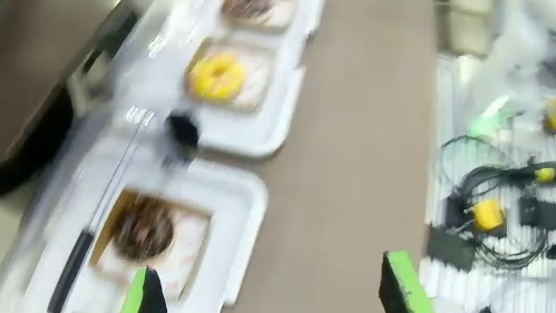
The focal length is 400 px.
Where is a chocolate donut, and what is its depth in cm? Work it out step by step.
Position in the image: (144, 224)
Edge pixels: (130, 258), (159, 200)
Size in pixels = sqrt((159 - 130)^2 + (258 - 200)^2) = 65 px
Actual size ≈ 9.1 cm
Distance = focal length * actual size / size in pixels = 400 * 9.1 / 65 = 56.0 cm
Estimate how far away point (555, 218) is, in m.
0.667
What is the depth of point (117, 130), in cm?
64.2
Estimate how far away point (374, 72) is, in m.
0.710
